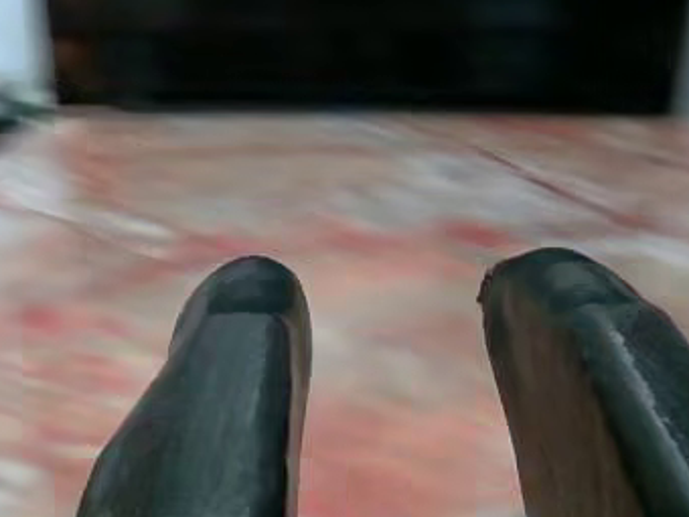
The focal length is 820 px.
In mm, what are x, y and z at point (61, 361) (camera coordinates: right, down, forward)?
(-141, 52, 395)

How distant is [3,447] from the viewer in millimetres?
328

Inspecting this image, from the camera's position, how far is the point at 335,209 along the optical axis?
24.79 inches

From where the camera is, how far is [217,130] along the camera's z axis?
2.879 ft

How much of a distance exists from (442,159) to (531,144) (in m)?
0.113

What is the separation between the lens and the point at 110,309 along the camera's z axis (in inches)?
17.79

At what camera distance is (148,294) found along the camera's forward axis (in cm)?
47.0

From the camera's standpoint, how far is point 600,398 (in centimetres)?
6.9

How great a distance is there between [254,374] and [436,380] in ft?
1.102

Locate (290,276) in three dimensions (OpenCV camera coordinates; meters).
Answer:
(-0.006, 0.002, 0.092)

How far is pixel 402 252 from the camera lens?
0.539 meters

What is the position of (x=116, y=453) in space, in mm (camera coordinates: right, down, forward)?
(-19, 16, 66)

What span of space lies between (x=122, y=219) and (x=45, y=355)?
219mm

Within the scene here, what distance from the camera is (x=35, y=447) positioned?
32.8 cm

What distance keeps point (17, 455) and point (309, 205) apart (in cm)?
36.0

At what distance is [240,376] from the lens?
0.069m

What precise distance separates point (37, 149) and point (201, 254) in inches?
15.21
